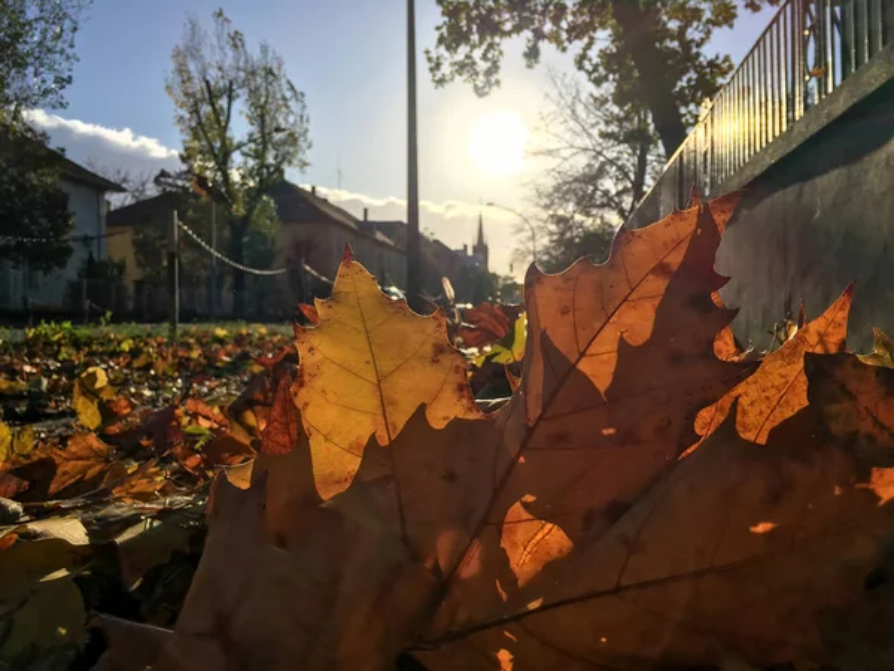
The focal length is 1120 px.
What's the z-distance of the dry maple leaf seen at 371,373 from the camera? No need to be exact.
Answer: 0.33 m.
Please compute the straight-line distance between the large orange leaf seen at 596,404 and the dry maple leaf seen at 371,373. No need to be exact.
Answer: 0.07 m.
